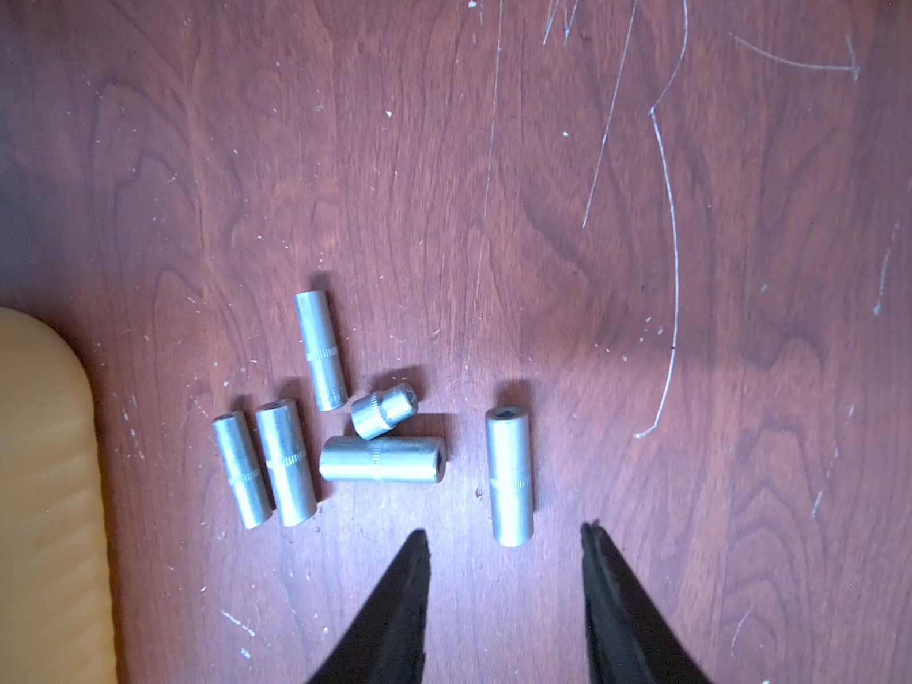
[request] Under 5 centimetres from my fingertips to the long silver socket at [277, 416]?
[reply] no
[request] Under 34 centimetres from my fingertips to the silver steel socket at [231, 430]?
[reply] yes
[request] Under 10 centimetres from my fingertips to the grey metal socket at [393, 459]?
[reply] yes
